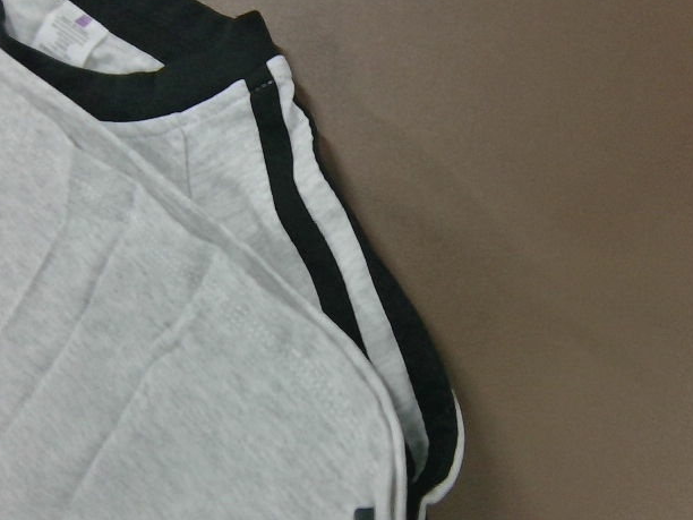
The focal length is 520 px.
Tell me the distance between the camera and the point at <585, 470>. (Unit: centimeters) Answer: 18.6
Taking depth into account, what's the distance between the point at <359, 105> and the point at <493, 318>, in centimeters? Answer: 9.5
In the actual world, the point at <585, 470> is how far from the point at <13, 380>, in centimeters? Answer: 22.1
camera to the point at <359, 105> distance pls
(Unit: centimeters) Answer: 20.2
